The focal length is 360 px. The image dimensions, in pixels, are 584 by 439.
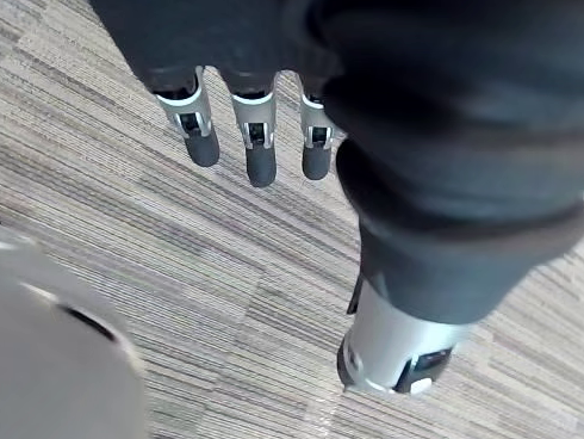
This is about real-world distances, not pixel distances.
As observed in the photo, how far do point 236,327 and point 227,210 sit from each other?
0.633ft

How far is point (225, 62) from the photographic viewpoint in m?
0.089

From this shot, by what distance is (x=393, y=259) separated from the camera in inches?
3.35

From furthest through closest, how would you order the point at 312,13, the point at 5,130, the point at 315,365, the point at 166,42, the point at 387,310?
the point at 315,365 > the point at 5,130 > the point at 387,310 > the point at 166,42 > the point at 312,13

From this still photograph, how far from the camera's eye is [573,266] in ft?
3.069

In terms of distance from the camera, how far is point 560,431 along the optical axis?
861mm

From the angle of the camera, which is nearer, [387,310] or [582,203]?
[582,203]

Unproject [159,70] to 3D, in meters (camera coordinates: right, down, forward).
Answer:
(-0.034, -0.038, 0.095)

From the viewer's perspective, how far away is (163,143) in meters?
0.569

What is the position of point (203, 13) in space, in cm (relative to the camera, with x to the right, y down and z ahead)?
(-1.8, -4.1, 7.3)

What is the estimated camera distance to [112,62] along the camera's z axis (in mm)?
548

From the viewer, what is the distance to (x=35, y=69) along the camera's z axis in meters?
0.510

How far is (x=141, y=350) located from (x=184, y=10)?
55.3cm

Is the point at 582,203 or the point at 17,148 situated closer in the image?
the point at 582,203

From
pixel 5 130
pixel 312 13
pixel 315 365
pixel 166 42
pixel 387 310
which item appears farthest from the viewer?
pixel 315 365

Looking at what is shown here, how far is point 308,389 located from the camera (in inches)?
25.02

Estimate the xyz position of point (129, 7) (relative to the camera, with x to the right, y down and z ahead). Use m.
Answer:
(-0.033, -0.043, 0.075)

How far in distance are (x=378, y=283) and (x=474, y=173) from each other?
0.050 metres

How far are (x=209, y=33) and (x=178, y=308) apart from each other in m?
0.536

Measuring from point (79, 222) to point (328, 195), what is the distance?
40.2cm

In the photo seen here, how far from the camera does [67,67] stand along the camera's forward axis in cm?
52.5

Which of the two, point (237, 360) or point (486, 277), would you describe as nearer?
point (486, 277)

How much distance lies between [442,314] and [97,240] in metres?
0.531
